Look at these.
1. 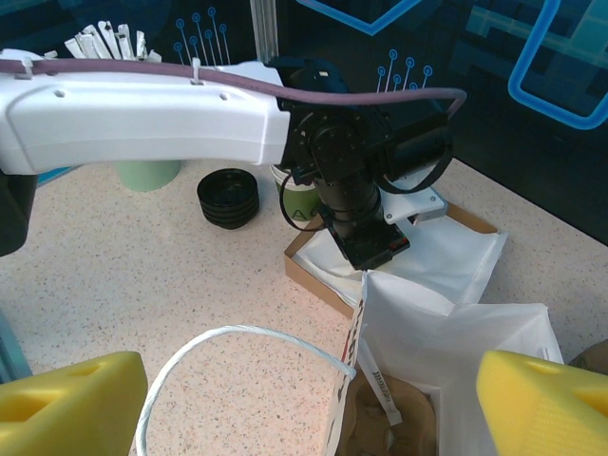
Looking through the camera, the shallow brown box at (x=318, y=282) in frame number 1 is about 47.1 cm away.
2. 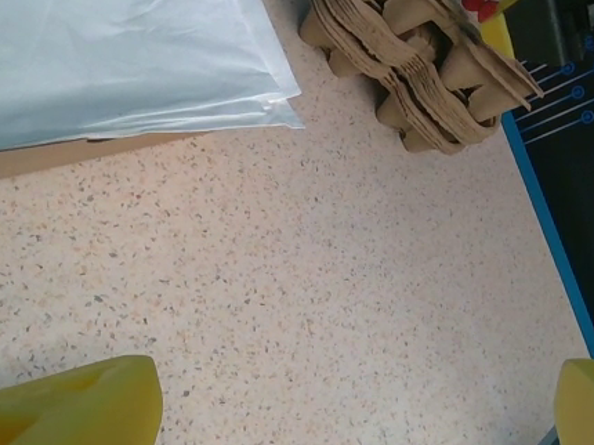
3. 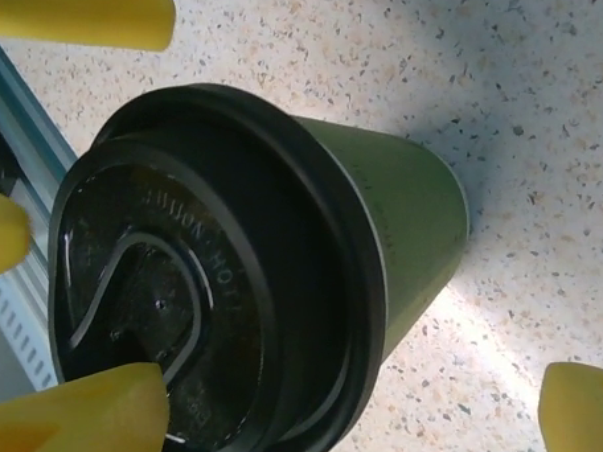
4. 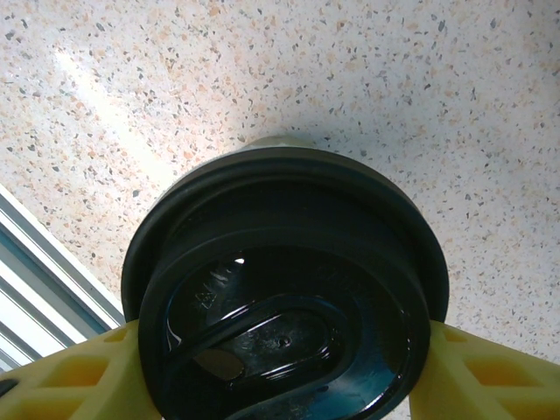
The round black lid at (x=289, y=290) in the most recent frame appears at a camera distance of 7.6 cm.
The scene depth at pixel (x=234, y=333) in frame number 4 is 8.0 cm.
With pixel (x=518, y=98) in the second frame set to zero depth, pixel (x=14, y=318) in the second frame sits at -13.1 cm.
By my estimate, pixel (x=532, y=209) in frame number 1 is 59.9 cm from the camera.
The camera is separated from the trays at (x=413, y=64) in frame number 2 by 44.9 cm.
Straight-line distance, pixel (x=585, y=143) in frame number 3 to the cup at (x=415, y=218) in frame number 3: 7.4 cm.
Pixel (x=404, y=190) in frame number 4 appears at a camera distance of 20.5 cm.
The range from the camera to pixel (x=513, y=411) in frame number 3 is 19.2 cm.
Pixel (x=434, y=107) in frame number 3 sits 19.0 cm from the camera.
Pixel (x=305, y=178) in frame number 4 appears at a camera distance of 7.6 cm.
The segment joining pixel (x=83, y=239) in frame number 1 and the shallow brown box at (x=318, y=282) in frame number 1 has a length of 37.9 cm.
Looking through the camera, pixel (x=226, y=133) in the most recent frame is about 19.3 cm away.
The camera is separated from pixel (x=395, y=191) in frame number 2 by 50.9 cm.
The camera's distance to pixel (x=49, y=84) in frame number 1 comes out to 21.2 cm.
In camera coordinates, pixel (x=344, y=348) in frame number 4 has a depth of 8.1 cm.
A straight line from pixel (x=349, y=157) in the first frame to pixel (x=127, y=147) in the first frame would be 15.6 cm long.
